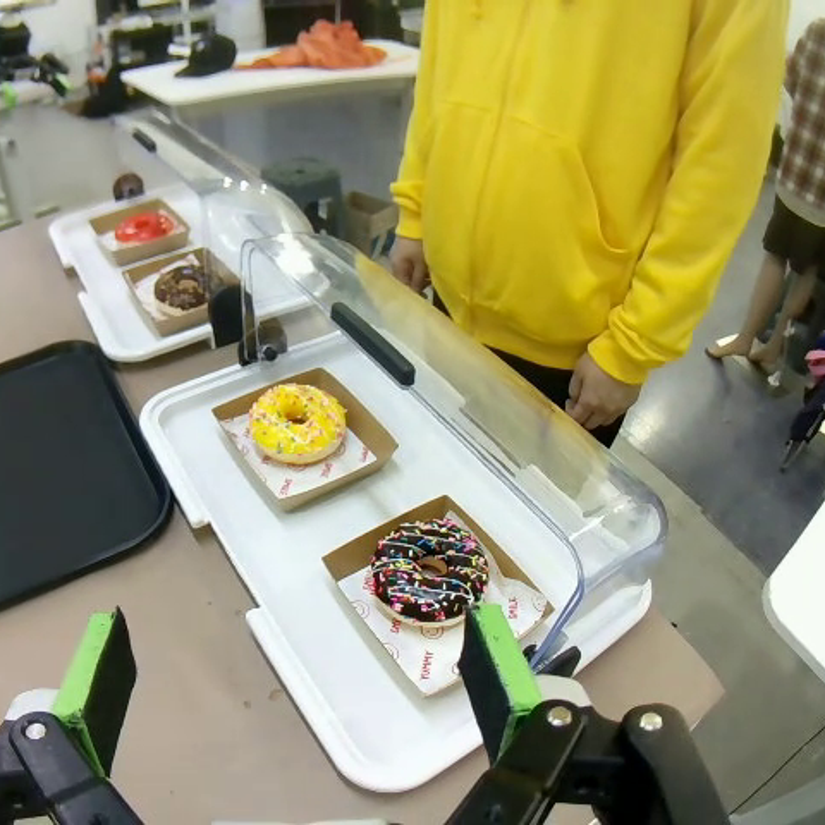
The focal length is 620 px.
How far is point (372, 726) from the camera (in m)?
0.41
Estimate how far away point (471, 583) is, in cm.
46.0
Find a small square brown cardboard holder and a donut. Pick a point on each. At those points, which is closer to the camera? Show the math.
Small square brown cardboard holder: pixel (363, 425), depth ≈ 60.4 cm
Donut: pixel (428, 568), depth ≈ 46.7 cm
Comparison: 46.7 < 60.4
Answer: donut
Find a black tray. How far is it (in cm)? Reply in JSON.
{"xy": [35, 480], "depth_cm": 57.8}
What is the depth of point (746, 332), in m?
2.06
